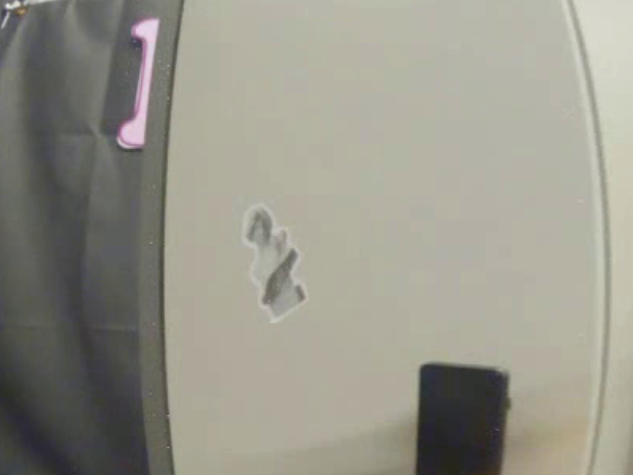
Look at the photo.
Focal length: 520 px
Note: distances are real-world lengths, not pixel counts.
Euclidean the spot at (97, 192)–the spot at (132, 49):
36 cm
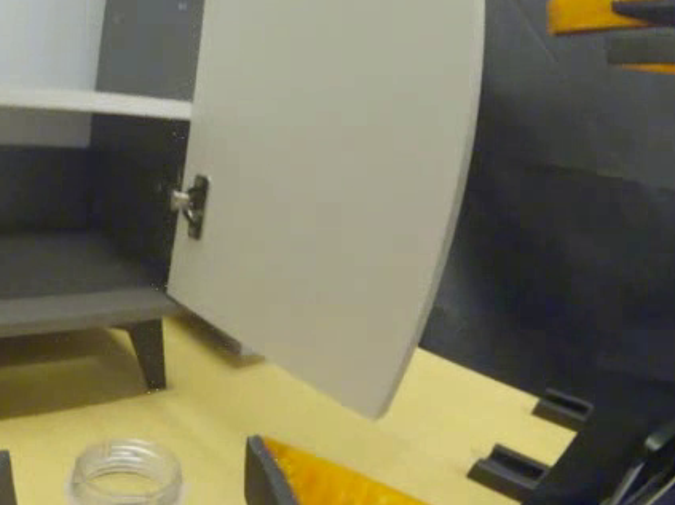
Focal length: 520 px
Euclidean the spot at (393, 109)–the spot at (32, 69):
52 cm
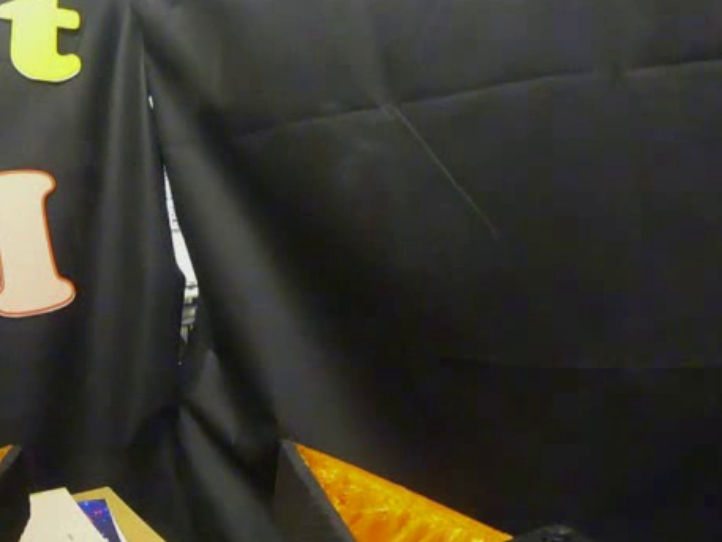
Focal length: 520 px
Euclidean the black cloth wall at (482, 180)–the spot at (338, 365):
38 cm
